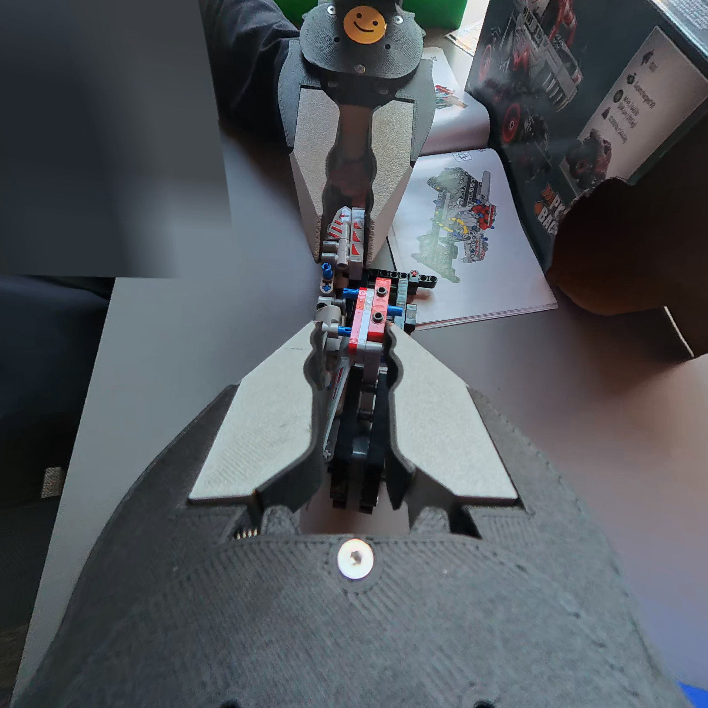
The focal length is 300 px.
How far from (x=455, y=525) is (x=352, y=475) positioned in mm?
96

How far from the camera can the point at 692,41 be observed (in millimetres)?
143

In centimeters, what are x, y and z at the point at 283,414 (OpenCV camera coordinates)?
(-1.9, 1.7, 8.3)

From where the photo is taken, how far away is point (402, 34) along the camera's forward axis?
182mm

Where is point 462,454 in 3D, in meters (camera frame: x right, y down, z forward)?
(0.027, 0.025, 0.073)

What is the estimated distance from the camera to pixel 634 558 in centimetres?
18.6

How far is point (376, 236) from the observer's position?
17.5 centimetres

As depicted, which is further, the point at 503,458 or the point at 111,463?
the point at 111,463

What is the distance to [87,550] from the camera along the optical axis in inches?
7.64

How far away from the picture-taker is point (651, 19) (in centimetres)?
15.7

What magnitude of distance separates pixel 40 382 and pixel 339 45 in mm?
332

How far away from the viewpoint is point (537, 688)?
0.038m

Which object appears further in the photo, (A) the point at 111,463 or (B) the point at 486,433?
(A) the point at 111,463

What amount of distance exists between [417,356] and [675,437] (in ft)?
0.779

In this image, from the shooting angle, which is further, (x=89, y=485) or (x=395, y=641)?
(x=89, y=485)

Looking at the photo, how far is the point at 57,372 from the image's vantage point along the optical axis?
25.5cm

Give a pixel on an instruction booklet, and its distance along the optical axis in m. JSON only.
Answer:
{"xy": [466, 245], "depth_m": 0.274}

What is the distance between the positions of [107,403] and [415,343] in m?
0.244
